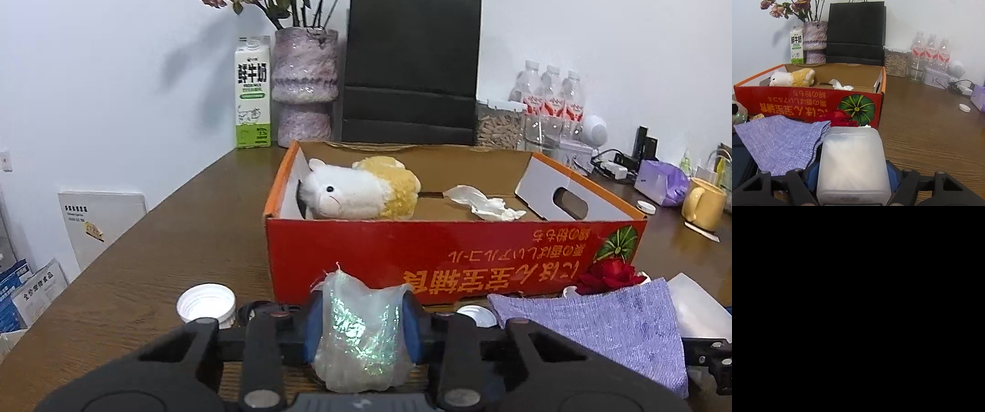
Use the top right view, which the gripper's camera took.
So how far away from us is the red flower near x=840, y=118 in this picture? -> 21.0cm
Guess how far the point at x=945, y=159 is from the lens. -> 19.7cm
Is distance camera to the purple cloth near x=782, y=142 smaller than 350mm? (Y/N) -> Y
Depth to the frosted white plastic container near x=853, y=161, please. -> 11.4cm
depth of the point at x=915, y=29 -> 62.4cm
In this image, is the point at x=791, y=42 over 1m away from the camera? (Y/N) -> N
